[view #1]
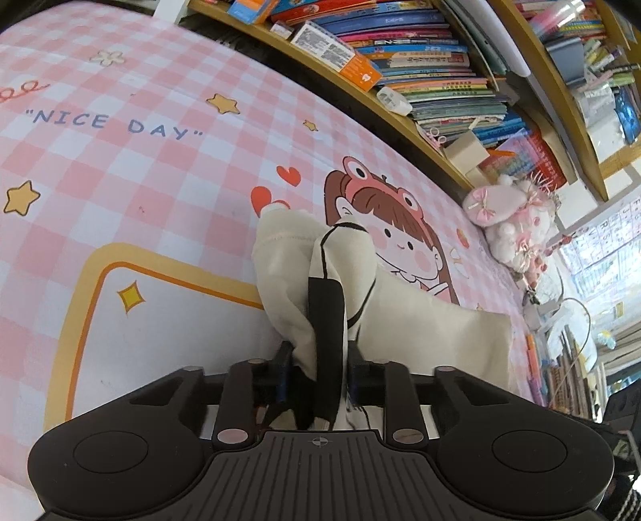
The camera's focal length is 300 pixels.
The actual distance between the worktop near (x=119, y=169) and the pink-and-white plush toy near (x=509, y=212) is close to 58.9cm.
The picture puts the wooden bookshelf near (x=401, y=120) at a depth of 43.0cm.
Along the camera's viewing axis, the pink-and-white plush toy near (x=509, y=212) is 48.1cm out.
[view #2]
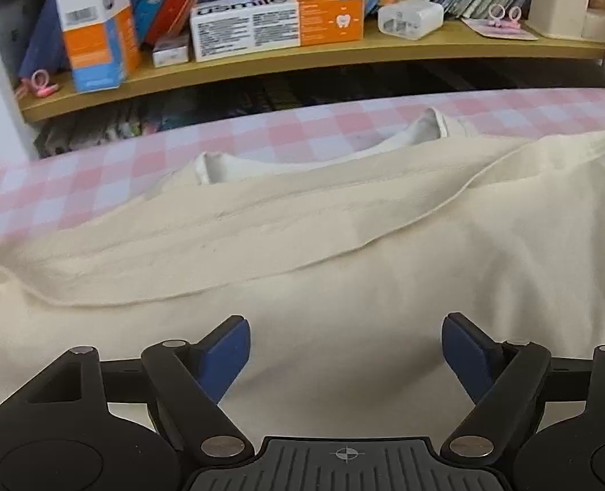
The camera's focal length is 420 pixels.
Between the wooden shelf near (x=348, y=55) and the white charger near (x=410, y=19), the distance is 6.7cm.
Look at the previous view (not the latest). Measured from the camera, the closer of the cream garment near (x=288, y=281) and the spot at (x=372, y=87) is the cream garment near (x=288, y=281).
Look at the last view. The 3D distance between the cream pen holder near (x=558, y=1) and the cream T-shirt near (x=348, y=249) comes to 35.5cm.
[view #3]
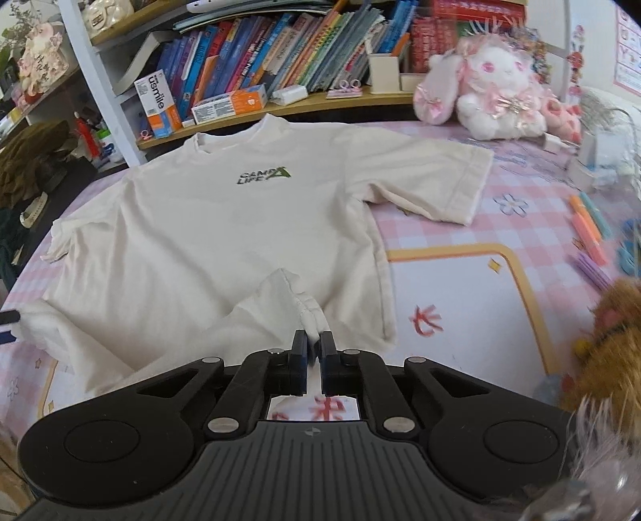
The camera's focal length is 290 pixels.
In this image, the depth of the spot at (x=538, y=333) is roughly 18.2cm.
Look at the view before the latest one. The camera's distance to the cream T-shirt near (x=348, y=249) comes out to 21.4cm.
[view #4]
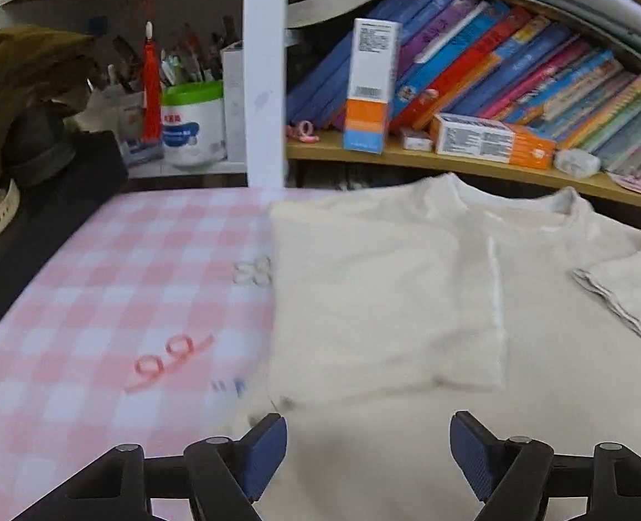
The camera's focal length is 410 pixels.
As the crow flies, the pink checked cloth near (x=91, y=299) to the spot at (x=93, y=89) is 41.9cm.
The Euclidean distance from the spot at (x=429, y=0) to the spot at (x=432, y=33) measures 4.4cm.
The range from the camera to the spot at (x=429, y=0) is 40.1cm.
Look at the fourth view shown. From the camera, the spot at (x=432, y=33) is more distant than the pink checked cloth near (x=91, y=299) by 13.6cm.
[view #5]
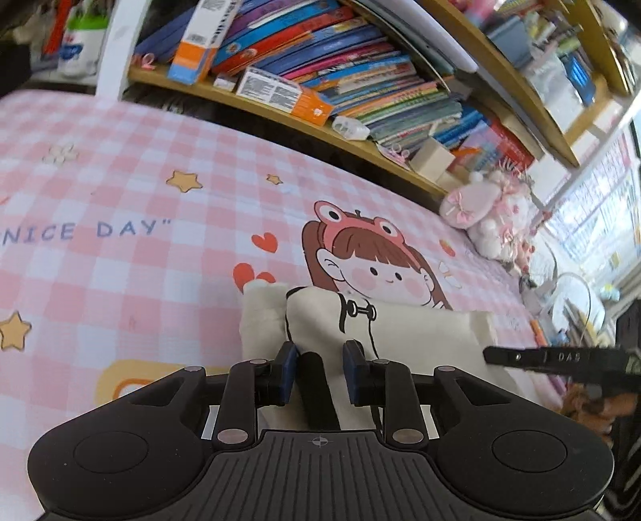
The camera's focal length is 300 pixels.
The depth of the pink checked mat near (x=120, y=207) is 19.1cm.
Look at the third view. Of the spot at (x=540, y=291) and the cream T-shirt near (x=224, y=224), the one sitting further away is the cream T-shirt near (x=224, y=224).
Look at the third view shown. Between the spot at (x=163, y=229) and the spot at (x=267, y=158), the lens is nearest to the spot at (x=163, y=229).
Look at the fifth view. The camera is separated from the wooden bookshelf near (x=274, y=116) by 37.9cm.
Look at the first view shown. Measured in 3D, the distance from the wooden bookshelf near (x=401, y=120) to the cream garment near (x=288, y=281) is 41.1cm.
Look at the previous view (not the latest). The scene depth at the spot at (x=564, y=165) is 43.7cm.
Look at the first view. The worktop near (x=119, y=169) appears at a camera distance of 14.8cm.
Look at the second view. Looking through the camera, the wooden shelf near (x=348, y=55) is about 32.5cm away.
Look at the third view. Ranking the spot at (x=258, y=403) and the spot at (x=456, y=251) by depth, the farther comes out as the spot at (x=456, y=251).
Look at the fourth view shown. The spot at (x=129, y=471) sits 7.7cm from the camera.
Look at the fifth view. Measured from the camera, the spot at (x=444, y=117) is 48.1cm away.
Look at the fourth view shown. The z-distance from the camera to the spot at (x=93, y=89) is 52.3cm.
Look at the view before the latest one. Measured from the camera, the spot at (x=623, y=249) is 36.3cm away.
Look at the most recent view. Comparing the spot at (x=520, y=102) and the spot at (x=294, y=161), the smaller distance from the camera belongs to the spot at (x=294, y=161).
